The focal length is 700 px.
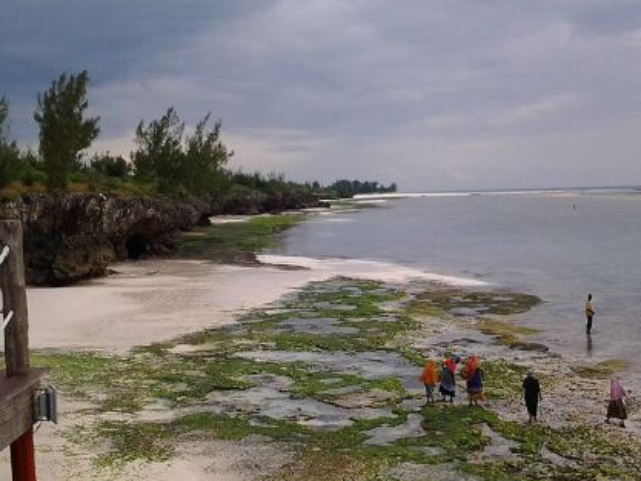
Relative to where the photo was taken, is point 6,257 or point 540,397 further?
point 540,397

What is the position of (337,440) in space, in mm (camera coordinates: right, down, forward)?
(367, 4310, 15004)

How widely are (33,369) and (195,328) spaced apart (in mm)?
18734

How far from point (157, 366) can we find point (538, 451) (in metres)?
11.7

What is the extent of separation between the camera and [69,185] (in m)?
52.7

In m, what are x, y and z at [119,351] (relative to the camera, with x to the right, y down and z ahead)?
(-6.53, 3.61, 23.07)

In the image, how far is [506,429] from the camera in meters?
15.8

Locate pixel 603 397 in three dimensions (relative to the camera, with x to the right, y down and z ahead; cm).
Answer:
(767, 425, 1854)

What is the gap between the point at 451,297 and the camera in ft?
119

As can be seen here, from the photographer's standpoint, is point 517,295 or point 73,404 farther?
point 517,295

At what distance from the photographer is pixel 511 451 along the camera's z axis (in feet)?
47.5

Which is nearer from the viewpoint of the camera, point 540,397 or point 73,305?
point 540,397

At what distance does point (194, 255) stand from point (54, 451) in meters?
43.6

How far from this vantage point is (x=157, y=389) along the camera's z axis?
18.8 metres

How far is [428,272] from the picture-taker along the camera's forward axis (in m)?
47.4

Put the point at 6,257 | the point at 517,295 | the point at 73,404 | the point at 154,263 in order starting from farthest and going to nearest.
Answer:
the point at 154,263
the point at 517,295
the point at 73,404
the point at 6,257

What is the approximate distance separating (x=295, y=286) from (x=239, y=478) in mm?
26615

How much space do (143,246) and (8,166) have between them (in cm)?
1663

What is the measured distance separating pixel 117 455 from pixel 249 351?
32.1 feet

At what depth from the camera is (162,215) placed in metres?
57.2

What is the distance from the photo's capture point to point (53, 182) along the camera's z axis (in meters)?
50.2

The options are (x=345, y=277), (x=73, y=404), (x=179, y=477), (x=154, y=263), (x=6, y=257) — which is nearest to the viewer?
(x=6, y=257)

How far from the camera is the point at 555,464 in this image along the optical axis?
1367 cm
